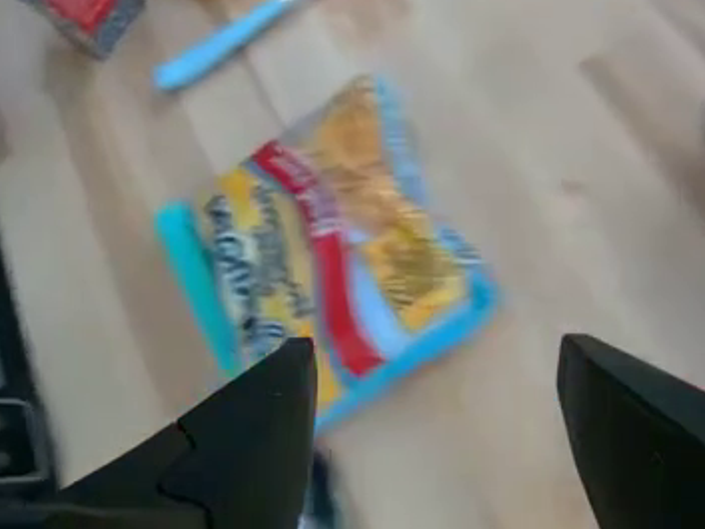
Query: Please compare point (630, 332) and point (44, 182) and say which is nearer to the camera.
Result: Between point (630, 332) and point (44, 182), the one closer to the camera is point (630, 332).
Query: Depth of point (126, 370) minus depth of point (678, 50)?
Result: The offset in depth of point (126, 370) relative to point (678, 50) is 7.0cm.
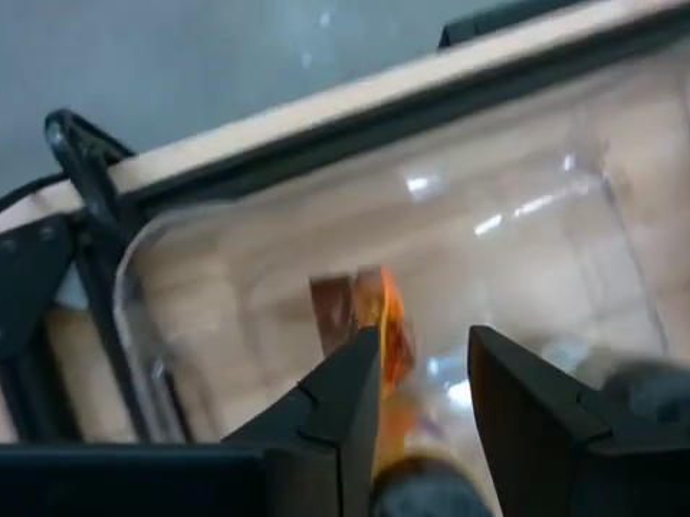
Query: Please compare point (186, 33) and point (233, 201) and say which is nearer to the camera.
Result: Between point (186, 33) and point (233, 201), the one closer to the camera is point (233, 201).
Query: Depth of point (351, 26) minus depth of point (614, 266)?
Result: The offset in depth of point (351, 26) relative to point (614, 266) is 89.5cm.
